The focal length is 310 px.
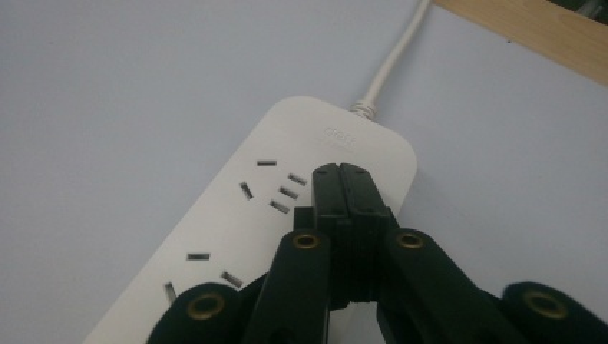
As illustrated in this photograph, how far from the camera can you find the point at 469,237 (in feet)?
0.447

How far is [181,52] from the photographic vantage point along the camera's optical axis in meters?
0.194

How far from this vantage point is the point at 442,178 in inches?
5.91

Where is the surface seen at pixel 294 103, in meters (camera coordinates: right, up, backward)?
(-0.003, 0.030, -0.133)

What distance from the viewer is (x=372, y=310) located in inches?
4.36

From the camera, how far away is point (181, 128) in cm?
16.6

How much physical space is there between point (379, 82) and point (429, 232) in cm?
7.9

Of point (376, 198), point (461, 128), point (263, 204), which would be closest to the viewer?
point (376, 198)

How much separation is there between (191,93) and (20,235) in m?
0.104

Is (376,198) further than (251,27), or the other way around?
(251,27)

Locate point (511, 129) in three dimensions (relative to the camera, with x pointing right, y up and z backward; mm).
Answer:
(110, 23, -163)

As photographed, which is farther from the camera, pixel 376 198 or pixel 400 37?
pixel 400 37

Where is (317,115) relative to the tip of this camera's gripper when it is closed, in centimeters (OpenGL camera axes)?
(-0.3, 3.2, -1.8)

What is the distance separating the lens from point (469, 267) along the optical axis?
5.13 inches

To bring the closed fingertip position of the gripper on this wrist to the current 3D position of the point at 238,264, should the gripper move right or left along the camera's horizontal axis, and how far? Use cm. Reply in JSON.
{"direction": "left", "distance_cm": 3.0}

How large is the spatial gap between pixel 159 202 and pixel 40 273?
0.055m

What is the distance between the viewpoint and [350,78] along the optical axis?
17.9 centimetres

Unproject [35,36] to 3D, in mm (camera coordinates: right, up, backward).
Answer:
(-177, 90, -205)

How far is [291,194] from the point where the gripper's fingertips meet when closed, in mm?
13

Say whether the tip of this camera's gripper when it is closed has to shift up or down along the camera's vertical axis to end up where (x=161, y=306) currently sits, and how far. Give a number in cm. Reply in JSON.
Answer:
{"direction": "down", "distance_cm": 3.2}

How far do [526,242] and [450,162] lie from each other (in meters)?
0.047

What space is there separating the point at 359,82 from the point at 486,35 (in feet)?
0.312

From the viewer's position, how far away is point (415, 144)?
159mm

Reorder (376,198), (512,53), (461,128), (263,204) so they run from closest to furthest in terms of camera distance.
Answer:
(376,198)
(263,204)
(461,128)
(512,53)

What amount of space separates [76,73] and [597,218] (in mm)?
286

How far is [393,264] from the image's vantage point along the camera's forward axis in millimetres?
65
